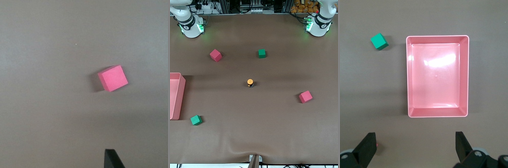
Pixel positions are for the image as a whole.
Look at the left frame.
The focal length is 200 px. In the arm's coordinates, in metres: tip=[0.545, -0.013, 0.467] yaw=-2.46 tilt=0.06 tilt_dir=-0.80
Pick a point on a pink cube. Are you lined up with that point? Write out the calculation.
Pink cube: pixel (113, 78)
Going straight down, the gripper lands at: (56, 100)
Offset right in the image: about 0.164 m
Offset up in the image: about 0.068 m
Image right, in the arm's axes = (cos(yaw), sin(yaw)) = (cos(-2.46), sin(-2.46)) = (-0.777, -0.630)
Image up, in the arm's axes = (-sin(yaw), cos(yaw)) = (0.630, -0.777)
Move = offset right * image right + offset up * image up = 0.164 * (-0.777, -0.630) + 0.068 * (0.630, -0.777) = (-0.085, -0.156) m
Target = tip + move = (0.545, -0.013) + (-0.085, -0.156) = (0.460, -0.169) m
Length of the move = sqrt((-0.085)^2 + (-0.156)^2) = 0.178 m
Lined up (within 0.02 m)? 0.178 >= 0.02, so no
